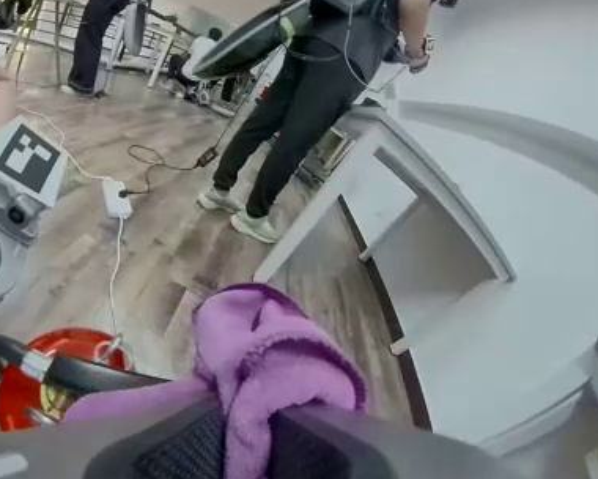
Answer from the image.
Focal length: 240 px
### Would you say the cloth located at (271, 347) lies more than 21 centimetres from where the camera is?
No

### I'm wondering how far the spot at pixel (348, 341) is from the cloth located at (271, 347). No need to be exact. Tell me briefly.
Straight line: 108 centimetres.

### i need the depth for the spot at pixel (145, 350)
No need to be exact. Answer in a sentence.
I'd say 47 centimetres.

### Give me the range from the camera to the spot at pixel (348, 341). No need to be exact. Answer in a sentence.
The spot at pixel (348, 341) sits about 105 centimetres away.

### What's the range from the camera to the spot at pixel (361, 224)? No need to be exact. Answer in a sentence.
That's 238 centimetres.

